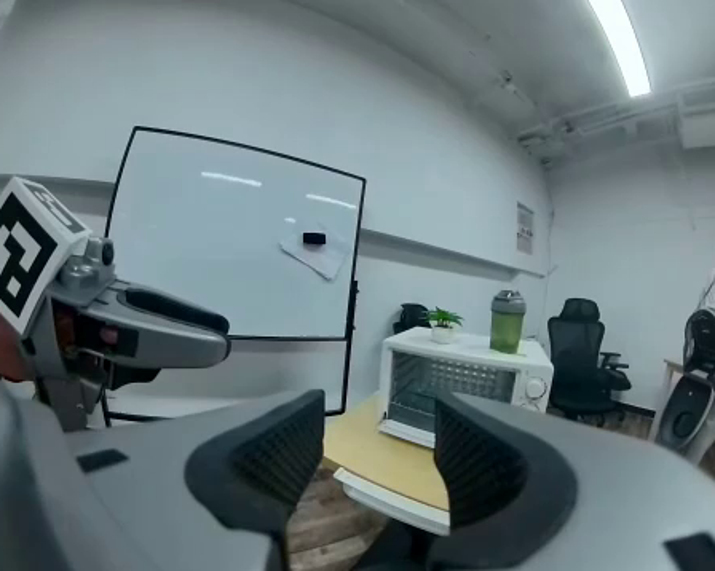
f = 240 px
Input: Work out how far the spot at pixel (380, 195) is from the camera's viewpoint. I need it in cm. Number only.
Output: 151.0
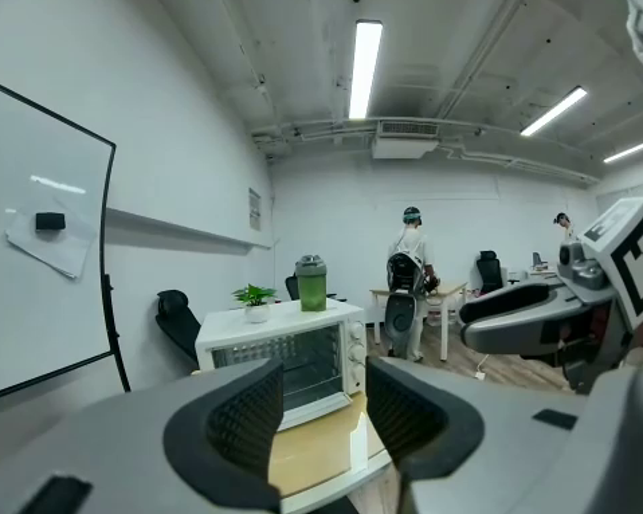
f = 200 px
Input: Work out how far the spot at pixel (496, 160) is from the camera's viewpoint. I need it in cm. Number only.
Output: 285.3
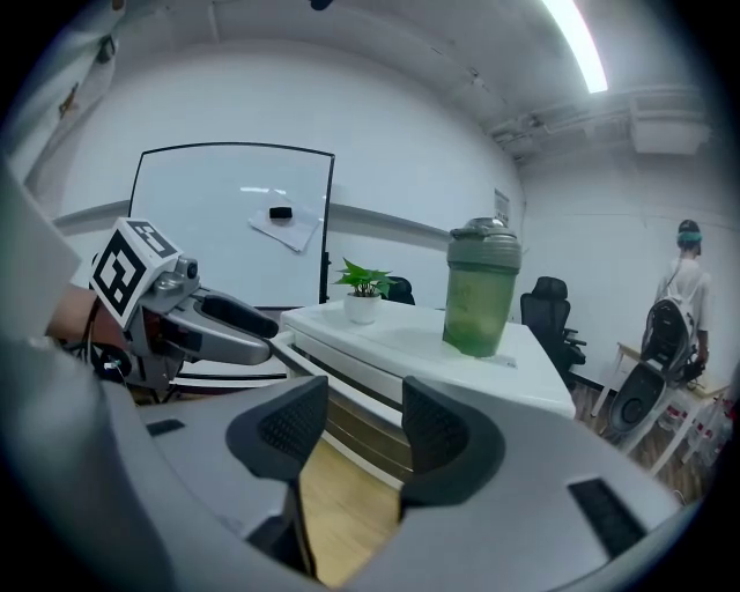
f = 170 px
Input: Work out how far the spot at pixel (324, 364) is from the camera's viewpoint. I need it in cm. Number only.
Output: 24.6
